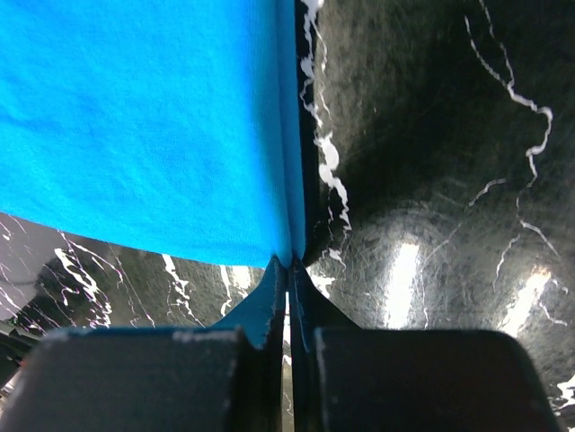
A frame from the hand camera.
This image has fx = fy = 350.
The scene depth at pixel [482, 355] is 32mm.
The Euclidean distance from pixel [361, 37] to pixel [169, 35] measures 54mm.
Pixel [242, 259] appears at a camera distance of 154mm.
The picture puts pixel [169, 35] at a depth of 99mm.
The distance from the camera to pixel [39, 110] is 133mm.
